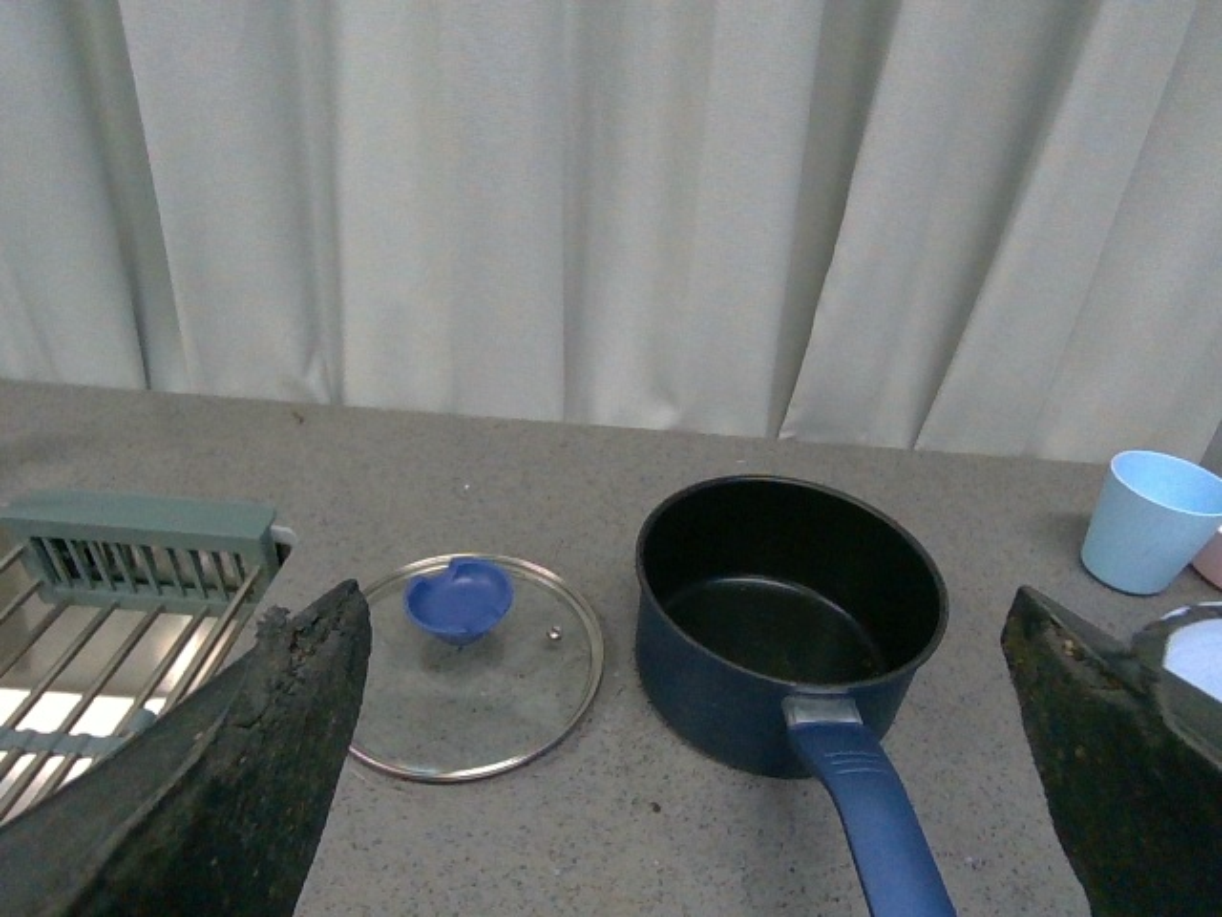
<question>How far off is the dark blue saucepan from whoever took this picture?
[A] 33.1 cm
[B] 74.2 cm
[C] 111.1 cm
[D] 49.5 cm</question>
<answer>D</answer>
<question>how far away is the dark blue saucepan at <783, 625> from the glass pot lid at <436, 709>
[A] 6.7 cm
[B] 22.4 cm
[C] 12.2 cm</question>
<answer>B</answer>
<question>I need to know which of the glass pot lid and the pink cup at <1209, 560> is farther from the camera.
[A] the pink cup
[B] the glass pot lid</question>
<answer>A</answer>
